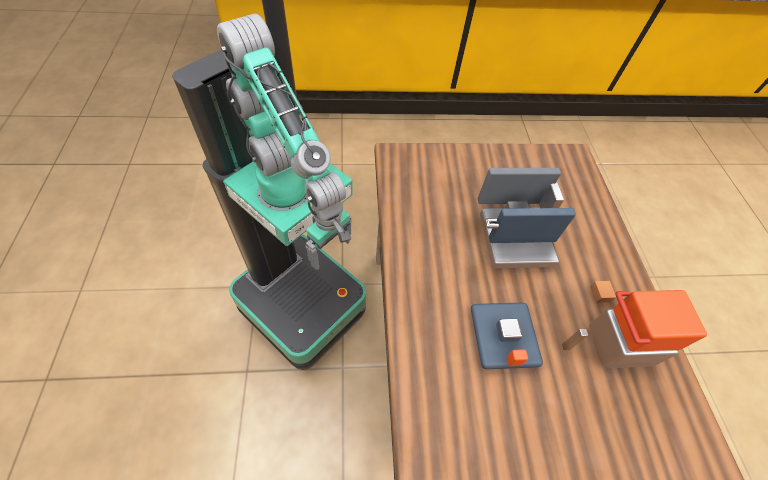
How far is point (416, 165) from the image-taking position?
1.611m

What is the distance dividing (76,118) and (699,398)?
366.4 cm

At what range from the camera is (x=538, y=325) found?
126.7cm

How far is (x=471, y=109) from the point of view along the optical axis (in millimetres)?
3060

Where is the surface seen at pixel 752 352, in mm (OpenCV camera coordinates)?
(1935, 591, 2176)

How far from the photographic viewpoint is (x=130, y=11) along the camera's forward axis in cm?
360.8

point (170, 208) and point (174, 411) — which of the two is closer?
point (174, 411)

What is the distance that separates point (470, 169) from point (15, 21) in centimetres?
413.1

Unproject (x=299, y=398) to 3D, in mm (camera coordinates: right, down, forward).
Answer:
(-390, 732, 1914)

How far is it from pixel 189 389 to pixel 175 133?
1759 mm

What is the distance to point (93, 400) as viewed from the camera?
6.094ft

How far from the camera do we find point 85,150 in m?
2.683

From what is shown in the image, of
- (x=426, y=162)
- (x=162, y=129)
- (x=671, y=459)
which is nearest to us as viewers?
(x=671, y=459)

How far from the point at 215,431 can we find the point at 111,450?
422 millimetres

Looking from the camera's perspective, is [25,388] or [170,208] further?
[170,208]

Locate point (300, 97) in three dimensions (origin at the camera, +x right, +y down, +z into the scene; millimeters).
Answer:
(-585, -999, 2904)

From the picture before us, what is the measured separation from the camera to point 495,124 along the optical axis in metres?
3.065

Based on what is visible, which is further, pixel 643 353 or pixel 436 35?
pixel 436 35

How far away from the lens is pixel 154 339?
202.6cm

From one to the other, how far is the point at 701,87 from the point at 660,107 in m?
0.310

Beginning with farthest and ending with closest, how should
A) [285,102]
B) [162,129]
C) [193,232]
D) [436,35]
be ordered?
[162,129]
[436,35]
[193,232]
[285,102]

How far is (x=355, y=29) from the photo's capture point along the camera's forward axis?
8.460 feet

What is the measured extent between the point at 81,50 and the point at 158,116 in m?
1.083
